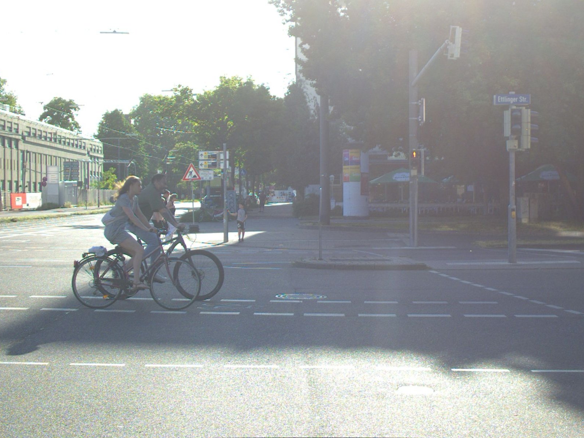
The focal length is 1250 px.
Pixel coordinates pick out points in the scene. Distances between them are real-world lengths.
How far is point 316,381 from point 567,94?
111 ft

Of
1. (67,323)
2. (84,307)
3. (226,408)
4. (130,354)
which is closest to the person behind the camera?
(226,408)

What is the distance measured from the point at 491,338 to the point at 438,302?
168 inches

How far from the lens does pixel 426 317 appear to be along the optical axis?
16.3m

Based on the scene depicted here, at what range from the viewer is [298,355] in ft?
41.1

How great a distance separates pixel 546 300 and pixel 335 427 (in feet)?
34.8

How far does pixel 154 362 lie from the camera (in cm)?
1173

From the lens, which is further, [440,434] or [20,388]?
[20,388]

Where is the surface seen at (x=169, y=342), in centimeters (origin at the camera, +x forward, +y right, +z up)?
(1340, -131, -131)

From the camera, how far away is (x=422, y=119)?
4055 cm

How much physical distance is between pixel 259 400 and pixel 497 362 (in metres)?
3.32

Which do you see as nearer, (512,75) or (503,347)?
(503,347)

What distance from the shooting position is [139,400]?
963 cm

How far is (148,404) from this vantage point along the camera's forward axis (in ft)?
30.9

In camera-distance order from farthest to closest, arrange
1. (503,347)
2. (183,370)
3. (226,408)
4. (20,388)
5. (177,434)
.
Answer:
(503,347)
(183,370)
(20,388)
(226,408)
(177,434)

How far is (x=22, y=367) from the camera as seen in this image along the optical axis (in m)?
11.2

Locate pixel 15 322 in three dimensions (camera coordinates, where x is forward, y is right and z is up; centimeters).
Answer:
(1487, -327, -122)

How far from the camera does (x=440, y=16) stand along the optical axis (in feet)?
145

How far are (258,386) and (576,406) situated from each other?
2.58 m

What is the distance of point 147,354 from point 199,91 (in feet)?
221

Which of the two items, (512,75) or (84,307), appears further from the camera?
(512,75)

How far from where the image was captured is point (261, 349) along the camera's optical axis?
1288 cm

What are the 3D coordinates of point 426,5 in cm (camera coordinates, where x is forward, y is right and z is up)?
(4633, 498, 788)
